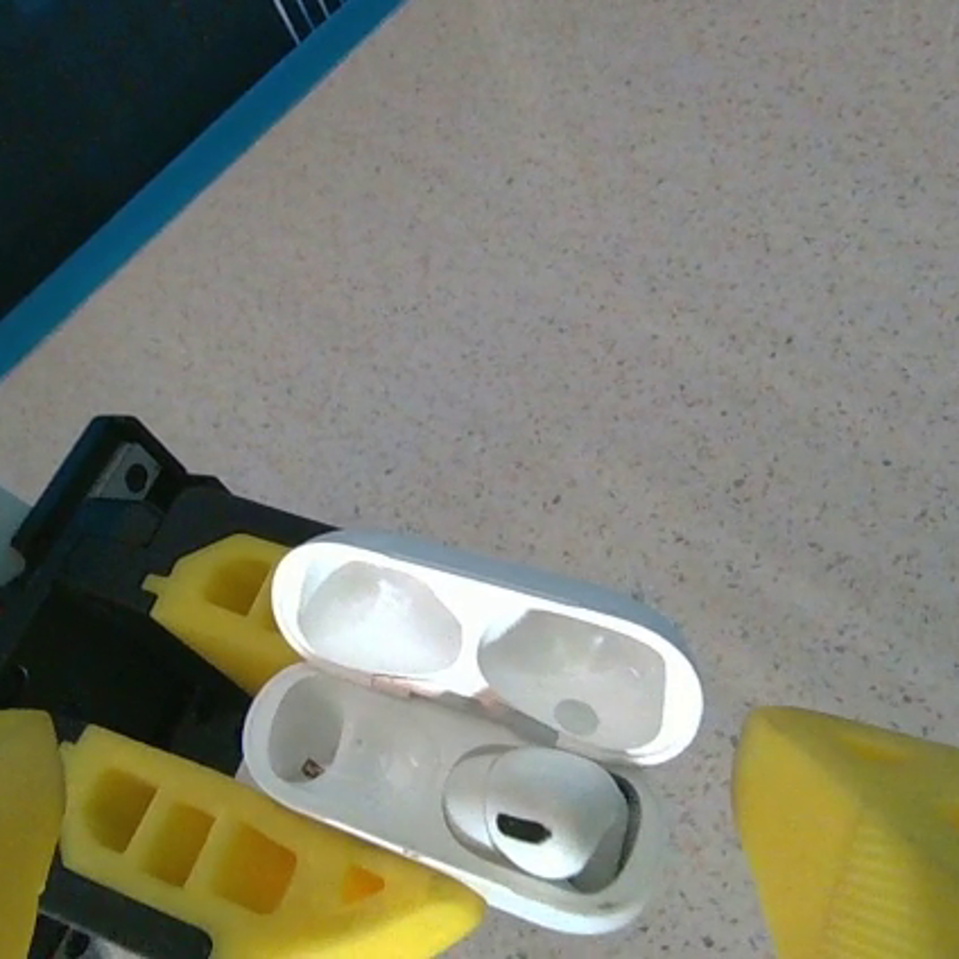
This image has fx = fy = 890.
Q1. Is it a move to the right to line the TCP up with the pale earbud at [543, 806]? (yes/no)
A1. Yes

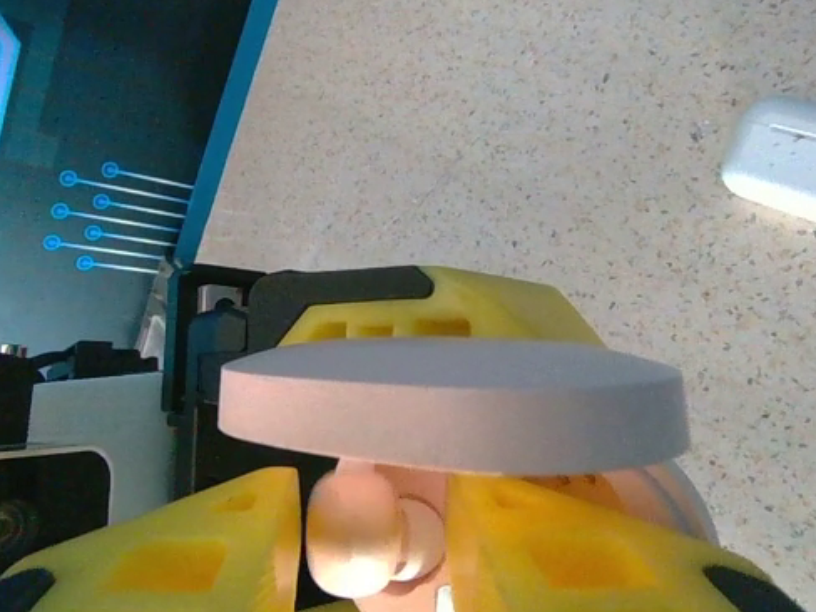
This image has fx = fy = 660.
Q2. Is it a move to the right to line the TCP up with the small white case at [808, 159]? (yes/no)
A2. Yes

